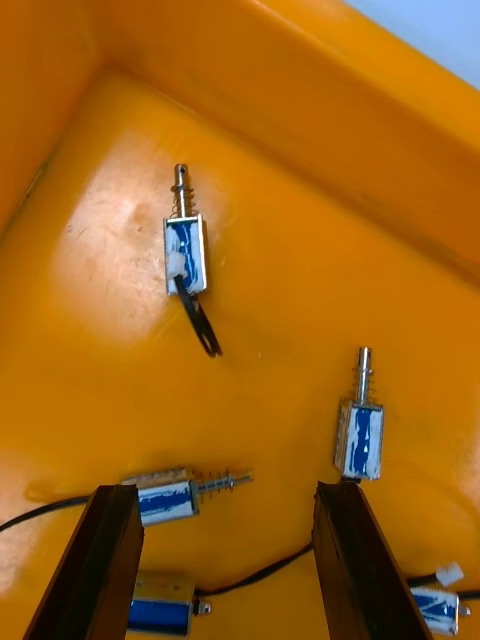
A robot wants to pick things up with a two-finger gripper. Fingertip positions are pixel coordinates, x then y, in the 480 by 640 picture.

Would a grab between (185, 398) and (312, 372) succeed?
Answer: No

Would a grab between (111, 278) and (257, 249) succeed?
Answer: Yes

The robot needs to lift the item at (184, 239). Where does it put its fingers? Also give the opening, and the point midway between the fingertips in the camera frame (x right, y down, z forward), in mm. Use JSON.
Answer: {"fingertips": [[142, 298], [236, 283]], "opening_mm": 39, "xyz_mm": [-17, -8, 163]}

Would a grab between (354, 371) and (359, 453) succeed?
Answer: No

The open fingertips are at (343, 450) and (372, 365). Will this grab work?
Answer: No

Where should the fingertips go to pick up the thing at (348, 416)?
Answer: [[315, 401], [399, 413]]

